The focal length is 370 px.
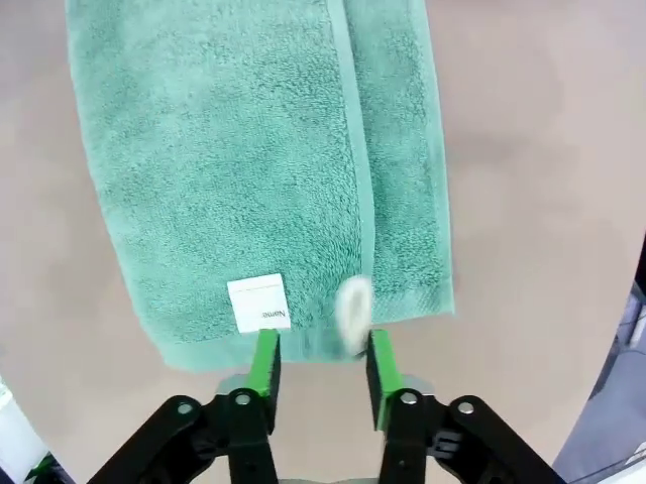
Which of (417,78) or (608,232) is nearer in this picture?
(417,78)

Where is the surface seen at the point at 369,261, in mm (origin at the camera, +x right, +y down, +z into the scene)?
(25, 6, 204)

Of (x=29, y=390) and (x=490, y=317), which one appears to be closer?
(x=490, y=317)

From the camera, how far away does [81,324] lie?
0.227 m

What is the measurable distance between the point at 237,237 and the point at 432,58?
0.462 feet

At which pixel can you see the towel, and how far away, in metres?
[233, 162], 0.183 metres

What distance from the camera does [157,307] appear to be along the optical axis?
218 millimetres

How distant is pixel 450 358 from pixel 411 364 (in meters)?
0.028

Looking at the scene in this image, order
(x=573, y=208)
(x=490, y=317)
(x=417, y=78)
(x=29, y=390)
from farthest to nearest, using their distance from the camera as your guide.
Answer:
(x=29, y=390)
(x=490, y=317)
(x=573, y=208)
(x=417, y=78)

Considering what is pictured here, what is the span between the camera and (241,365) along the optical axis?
0.234m

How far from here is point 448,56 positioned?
0.161m

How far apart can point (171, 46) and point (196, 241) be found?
0.359 ft

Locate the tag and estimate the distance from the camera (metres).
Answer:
[259, 301], 0.214 metres

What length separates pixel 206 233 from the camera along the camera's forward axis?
7.79 inches

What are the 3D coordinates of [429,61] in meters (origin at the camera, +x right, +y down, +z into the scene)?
(0.053, -0.095, 0.162)

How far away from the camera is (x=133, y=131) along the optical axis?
0.175 meters

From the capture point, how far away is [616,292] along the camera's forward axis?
216mm

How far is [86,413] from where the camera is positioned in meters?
0.269

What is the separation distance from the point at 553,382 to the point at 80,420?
0.435 meters
